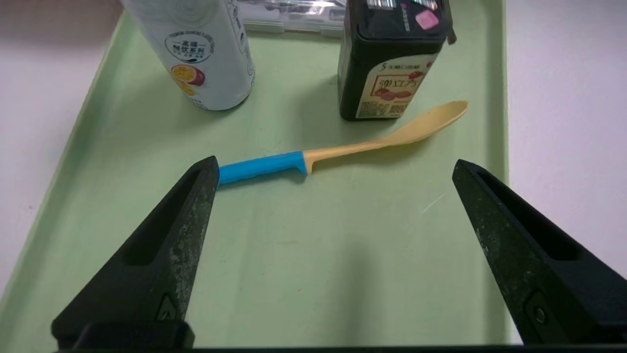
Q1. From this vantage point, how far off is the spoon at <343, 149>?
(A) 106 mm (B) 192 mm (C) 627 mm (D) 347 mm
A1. (B) 192 mm

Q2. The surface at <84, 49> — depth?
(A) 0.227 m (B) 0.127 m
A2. (A) 0.227 m

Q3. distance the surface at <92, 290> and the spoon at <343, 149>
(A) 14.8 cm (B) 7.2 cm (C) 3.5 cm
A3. (A) 14.8 cm

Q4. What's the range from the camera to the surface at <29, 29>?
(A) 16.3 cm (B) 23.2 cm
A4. (B) 23.2 cm

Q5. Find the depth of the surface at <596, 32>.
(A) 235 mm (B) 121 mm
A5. (A) 235 mm

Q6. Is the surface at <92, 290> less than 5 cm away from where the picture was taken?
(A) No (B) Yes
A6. (A) No

